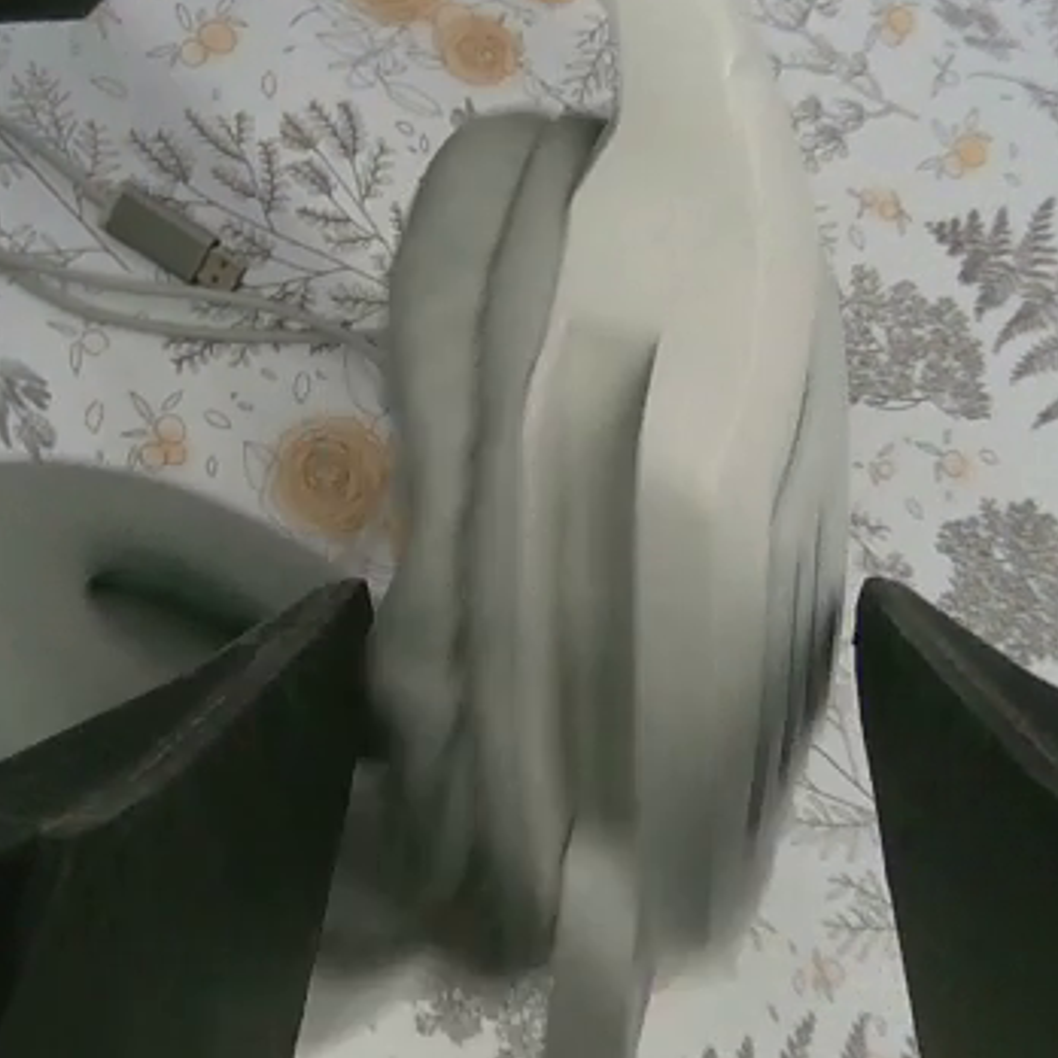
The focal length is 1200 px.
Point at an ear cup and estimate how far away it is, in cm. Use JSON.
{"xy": [481, 250], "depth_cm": 13.2}
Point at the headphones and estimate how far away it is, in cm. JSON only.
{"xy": [603, 646], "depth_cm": 12.2}
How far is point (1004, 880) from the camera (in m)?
0.091
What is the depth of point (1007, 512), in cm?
41.7
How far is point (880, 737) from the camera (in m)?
0.135
